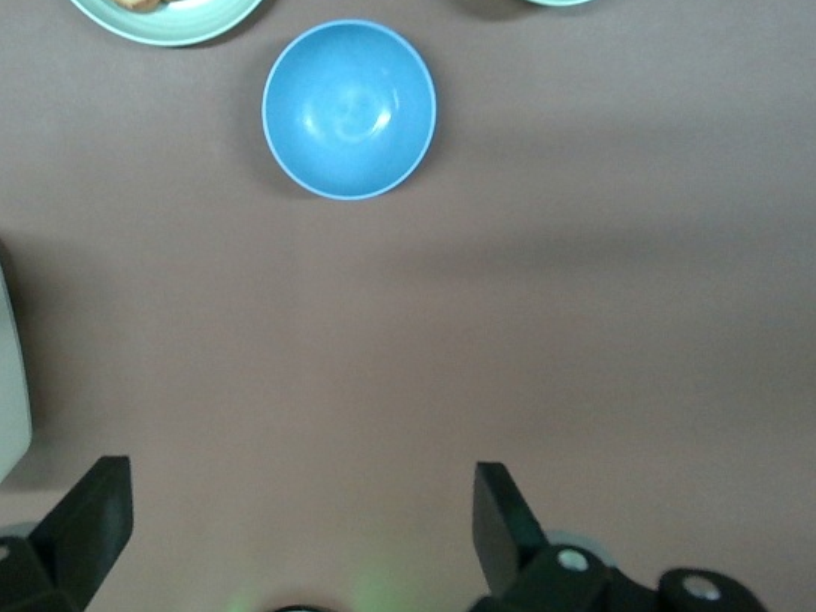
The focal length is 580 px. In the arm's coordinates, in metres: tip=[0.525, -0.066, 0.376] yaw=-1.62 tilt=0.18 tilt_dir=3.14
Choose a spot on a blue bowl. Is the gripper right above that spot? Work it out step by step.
Blue bowl: pixel (350, 92)
Where the gripper would land: (324, 230)
Error right in the picture ≈ 0.025 m
Error up in the picture ≈ 0.121 m
Picture right, in the arm's axes = (cos(yaw), sin(yaw)) = (cos(-1.62), sin(-1.62)) = (-0.049, -0.999)
Picture up, in the arm's axes = (-sin(yaw), cos(yaw)) = (0.999, -0.049)
Move = error right × picture right + error up × picture up = 0.025 × (-0.049, -0.999) + 0.121 × (0.999, -0.049) = (0.120, -0.031) m
New position = tip + move = (0.525, -0.066) + (0.120, -0.031) = (0.645, -0.097) m
Distance to move = √(0.120² + (-0.031)²) = 0.124 m
Lined up (within 0.02 m)? 0.124 ≥ 0.02, so no
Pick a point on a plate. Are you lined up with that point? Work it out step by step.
Plate: pixel (217, 6)
Where the gripper would land: (324, 230)
Error right in the picture ≈ -0.083 m
Error up in the picture ≈ 0.190 m
Picture right, in the arm's axes = (cos(yaw), sin(yaw)) = (cos(-1.62), sin(-1.62)) = (-0.049, -0.999)
Picture up, in the arm's axes = (-sin(yaw), cos(yaw)) = (0.999, -0.049)
Move = error right × picture right + error up × picture up = -0.083 × (-0.049, -0.999) + 0.190 × (0.999, -0.049) = (0.194, 0.074) m
New position = tip + move = (0.525, -0.066) + (0.194, 0.074) = (0.719, 0.008) m
Distance to move = √(0.194² + 0.074²) = 0.208 m
Lined up (within 0.02 m)? 0.208 ≥ 0.02, so no
